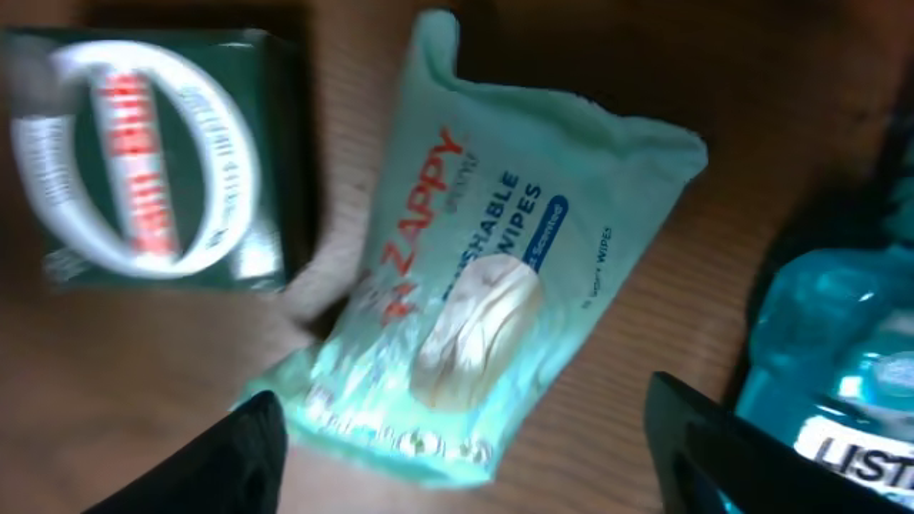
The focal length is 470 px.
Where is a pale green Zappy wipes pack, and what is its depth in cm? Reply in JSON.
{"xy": [486, 271], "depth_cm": 10.6}
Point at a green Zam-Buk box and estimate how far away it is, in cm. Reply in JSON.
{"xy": [143, 157], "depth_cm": 10.6}
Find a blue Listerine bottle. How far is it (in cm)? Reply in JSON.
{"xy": [843, 371], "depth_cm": 11.2}
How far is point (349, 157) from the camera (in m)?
0.131
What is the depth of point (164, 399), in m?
0.161
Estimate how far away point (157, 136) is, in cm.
10.5
